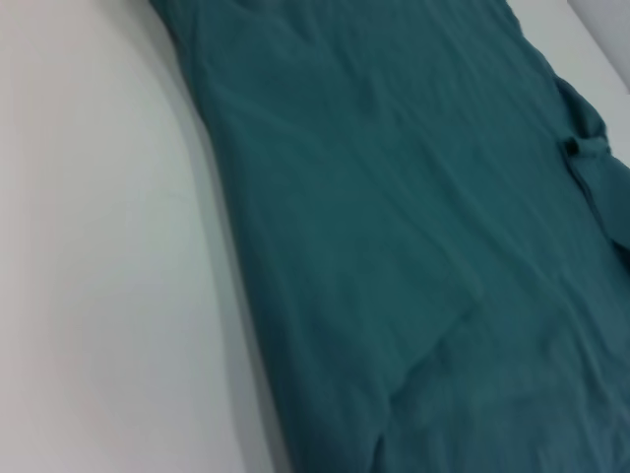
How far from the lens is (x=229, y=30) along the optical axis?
1.041 ft

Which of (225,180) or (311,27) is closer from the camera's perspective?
(225,180)

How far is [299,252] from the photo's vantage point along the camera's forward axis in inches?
10.24

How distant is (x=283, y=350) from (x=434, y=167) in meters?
0.191

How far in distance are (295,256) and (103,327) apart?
3.54 inches

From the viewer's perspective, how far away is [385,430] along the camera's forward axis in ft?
0.776

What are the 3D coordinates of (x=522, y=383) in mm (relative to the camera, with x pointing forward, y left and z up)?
(308, -109, -73)

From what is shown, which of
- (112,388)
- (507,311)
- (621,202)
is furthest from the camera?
(621,202)

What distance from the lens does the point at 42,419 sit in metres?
0.170

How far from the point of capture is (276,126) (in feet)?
0.980

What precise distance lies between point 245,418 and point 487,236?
0.217 metres

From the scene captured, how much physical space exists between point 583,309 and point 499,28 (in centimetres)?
33.0

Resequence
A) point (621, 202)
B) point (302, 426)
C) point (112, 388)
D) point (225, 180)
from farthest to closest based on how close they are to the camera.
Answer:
point (621, 202)
point (225, 180)
point (302, 426)
point (112, 388)

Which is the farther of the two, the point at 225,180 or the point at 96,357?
the point at 225,180

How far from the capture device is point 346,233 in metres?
0.287

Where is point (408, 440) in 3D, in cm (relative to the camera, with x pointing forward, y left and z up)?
(24.2, -4.0, -8.0)

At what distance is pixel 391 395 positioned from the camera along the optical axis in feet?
0.811

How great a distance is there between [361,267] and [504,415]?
0.320 feet

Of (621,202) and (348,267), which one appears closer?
(348,267)

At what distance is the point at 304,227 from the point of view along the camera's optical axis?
271 mm

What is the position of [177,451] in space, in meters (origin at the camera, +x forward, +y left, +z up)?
(0.188, 0.041, -0.066)

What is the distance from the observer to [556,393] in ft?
1.056

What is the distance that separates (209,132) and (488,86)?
0.310 meters
